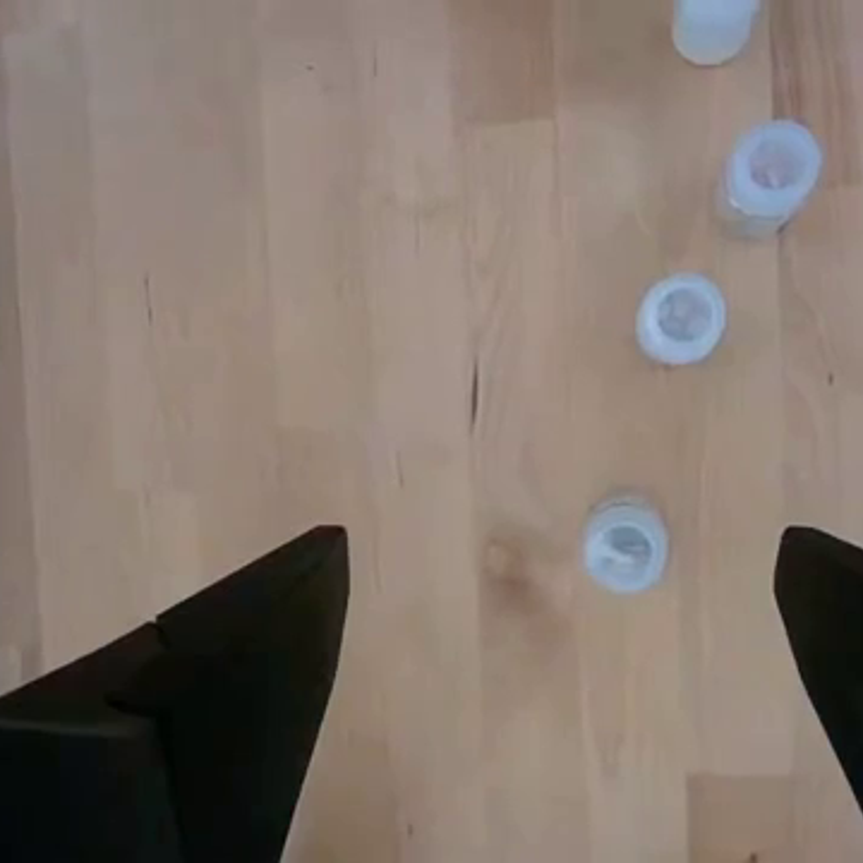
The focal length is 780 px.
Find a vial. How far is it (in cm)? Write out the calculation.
Pixel: (773, 171)
Endpoints: (729, 159), (807, 198)
Span in pixels = √((807 - 729)² + (198 - 159)²) = 87 px
Actual span ≈ 3.1 cm
Distance = focal length × actual span / span in pixels = 780 × 3.1 / 87 = 27.8 cm
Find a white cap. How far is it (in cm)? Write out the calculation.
Pixel: (682, 315)
Endpoints: (680, 274), (680, 363)
Span in pixels = 363 - 274 = 89 px
Actual span ≈ 3.3 cm
Distance = focal length × actual span / span in pixels = 780 × 3.3 / 89 = 28.9 cm
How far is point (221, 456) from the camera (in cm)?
38.6
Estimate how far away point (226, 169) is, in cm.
38.0
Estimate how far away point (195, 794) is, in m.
0.069
